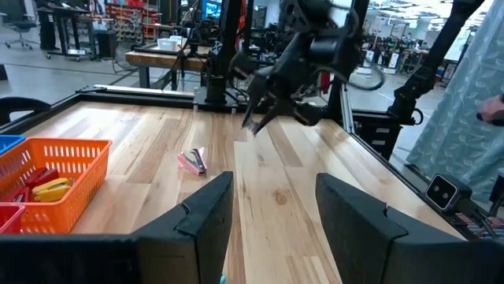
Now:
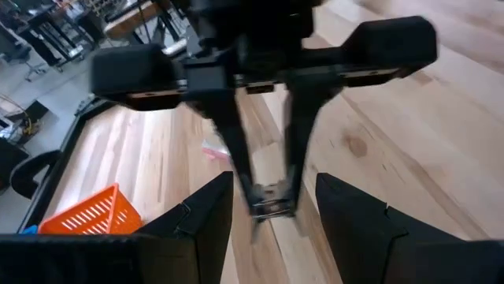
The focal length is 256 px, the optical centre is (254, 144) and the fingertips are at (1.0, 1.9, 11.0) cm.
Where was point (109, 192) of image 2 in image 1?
[100, 143]
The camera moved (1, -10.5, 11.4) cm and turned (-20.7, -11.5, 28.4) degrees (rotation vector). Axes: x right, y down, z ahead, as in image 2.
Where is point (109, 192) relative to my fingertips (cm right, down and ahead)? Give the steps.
In image 1: (100, 143)
Lens distortion: small
Corrected for the turn = (100, 143) rotated by (20.7, 11.5, -28.4) degrees = (155, 113)
Shift in y = 113 - 192 = -79 px
Pixels from centre = 113 - 144 = -31 px
Depth = (focal length × move down - pixels from centre × move ahead) / shift = (256 × (-10.5) - (-31) × 11.4) / (-79) = (-2688 - (-353.4)) / (-79) = -2334.6 / (-79) = 29.6 cm
Right of the camera = (x - centre x) × depth / focal length = (109 - 254) × 29.6 / 256 = -16.8 cm
Down from the camera = (y - centre y) × depth / focal length = (192 - 144) × 29.6 / 256 = 5.6 cm
From the fingertips = (right, down, depth) - fingertips = (-16.8, 5.6, 29.6) - (1.0, 1.9, 11.0) = (-17.8, 3.7, 18.6) cm
Between the fingers? no
